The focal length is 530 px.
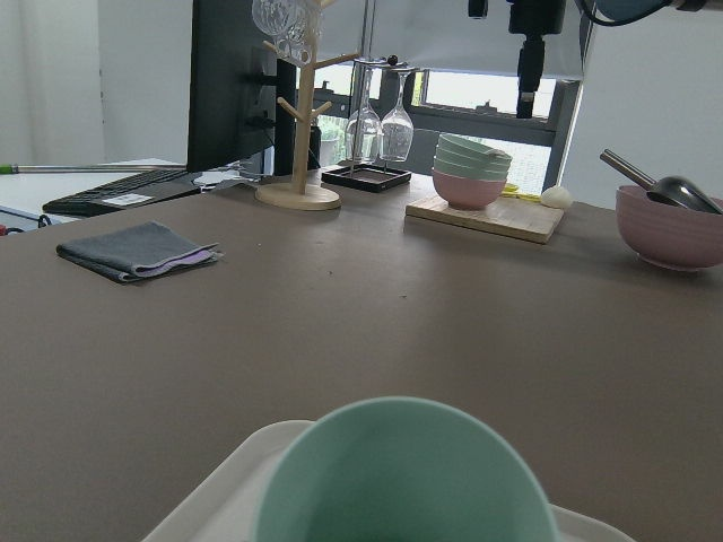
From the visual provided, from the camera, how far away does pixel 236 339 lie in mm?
430

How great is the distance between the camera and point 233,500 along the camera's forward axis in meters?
0.27

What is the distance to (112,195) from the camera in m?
1.08

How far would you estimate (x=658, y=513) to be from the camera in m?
0.29

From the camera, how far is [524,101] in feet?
2.34

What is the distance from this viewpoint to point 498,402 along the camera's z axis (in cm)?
38.3

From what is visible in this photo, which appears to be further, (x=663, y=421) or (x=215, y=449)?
(x=663, y=421)

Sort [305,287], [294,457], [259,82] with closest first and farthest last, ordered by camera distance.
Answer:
[294,457]
[305,287]
[259,82]

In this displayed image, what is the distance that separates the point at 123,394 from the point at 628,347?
43.6 cm

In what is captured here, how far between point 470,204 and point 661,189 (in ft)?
0.94

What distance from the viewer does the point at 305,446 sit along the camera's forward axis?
0.20 metres

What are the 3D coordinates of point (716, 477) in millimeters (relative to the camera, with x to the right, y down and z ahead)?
(225, 129, 330)

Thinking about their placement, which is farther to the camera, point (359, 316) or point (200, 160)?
point (200, 160)

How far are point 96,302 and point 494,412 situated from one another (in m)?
0.35

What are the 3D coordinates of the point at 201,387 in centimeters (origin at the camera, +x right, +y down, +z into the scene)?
(-11.0, 7.8, 36.2)

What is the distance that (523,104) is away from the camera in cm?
71.6

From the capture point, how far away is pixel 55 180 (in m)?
1.26

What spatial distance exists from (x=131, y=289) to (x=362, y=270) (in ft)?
0.81

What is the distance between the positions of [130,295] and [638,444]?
433 millimetres

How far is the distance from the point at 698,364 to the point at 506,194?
64.3 centimetres

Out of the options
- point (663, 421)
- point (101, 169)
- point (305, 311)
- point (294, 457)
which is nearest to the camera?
point (294, 457)

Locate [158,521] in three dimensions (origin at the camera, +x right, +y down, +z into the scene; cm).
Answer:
(-9.8, 12.0, 25.4)
